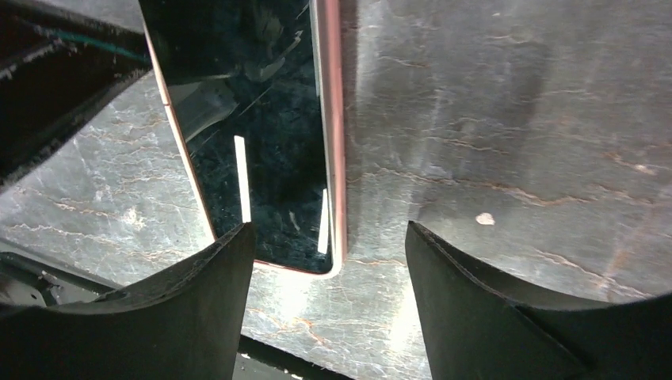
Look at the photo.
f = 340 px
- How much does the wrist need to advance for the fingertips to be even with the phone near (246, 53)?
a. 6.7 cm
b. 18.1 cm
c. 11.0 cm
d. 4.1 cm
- d. 4.1 cm
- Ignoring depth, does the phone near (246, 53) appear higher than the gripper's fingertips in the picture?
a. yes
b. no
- a. yes
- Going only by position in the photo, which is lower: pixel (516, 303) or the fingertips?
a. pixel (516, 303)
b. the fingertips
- a. pixel (516, 303)
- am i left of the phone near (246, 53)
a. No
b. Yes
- a. No
